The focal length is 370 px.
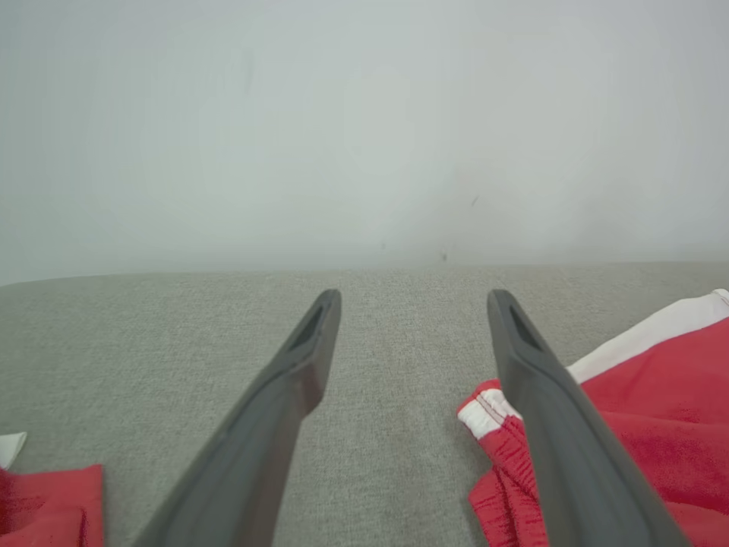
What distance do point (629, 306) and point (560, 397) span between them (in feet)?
0.963

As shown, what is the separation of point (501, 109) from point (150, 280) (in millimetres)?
391

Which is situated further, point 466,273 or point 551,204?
point 551,204

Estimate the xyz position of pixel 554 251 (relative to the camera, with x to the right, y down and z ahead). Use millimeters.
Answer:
(282, -33, 525)

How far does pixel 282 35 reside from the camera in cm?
35.6

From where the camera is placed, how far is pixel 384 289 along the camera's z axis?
0.307m

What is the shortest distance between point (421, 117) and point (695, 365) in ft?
1.108

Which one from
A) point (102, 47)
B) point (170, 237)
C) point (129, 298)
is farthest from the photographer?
point (170, 237)

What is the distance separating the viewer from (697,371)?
0.193 m

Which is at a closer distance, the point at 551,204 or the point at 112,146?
the point at 112,146

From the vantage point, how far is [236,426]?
0.228ft

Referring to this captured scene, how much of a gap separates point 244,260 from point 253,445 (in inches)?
17.90

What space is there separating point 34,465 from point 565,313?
330 millimetres

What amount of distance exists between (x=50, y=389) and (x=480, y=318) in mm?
267

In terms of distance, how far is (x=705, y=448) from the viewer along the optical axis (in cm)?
14.3

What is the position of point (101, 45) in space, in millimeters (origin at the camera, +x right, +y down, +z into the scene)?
(-242, -211, 355)

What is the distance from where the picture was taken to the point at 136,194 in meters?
0.441

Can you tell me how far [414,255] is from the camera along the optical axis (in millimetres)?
513

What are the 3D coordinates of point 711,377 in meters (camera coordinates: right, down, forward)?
(0.198, 0.060, 0.189)

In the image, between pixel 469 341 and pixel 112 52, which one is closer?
pixel 469 341

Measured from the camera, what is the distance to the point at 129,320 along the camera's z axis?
0.898ft

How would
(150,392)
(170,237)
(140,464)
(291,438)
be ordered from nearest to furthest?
(291,438), (140,464), (150,392), (170,237)

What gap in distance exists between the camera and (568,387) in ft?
0.219
